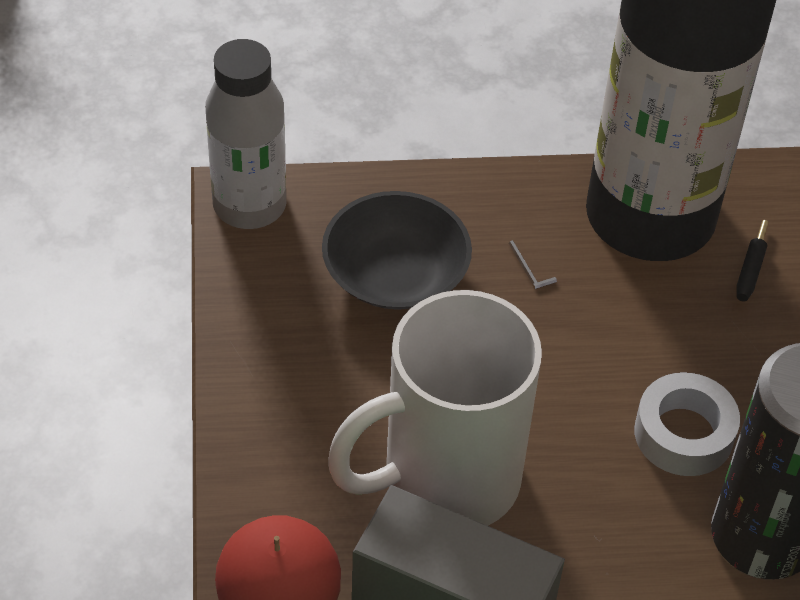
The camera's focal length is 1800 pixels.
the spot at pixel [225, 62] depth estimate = 94.0 cm
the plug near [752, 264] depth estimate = 100.2 cm
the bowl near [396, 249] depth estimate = 100.8 cm
